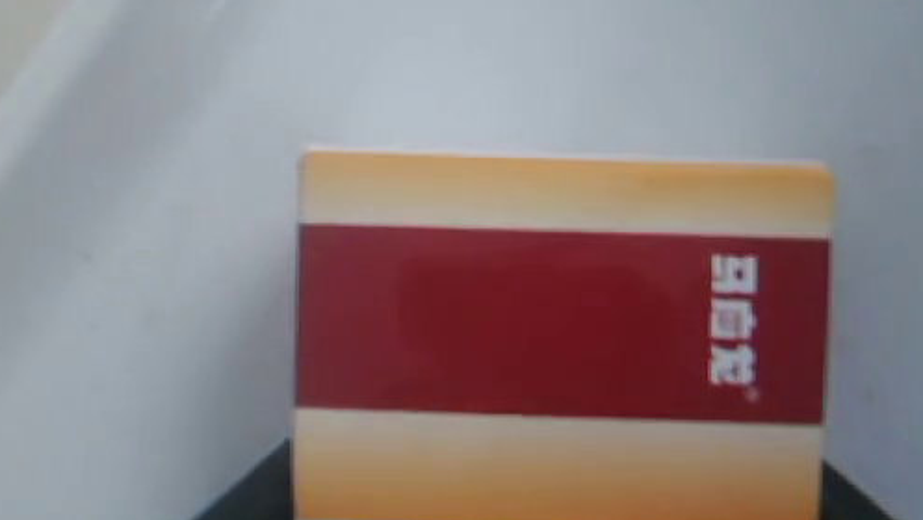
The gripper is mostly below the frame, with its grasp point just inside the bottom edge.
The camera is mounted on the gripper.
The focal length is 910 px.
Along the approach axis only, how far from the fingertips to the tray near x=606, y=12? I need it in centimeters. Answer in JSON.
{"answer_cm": 3.4}
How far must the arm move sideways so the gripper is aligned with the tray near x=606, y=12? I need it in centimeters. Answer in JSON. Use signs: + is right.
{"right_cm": 0.7}
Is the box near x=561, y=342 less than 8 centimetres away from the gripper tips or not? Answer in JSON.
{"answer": true}
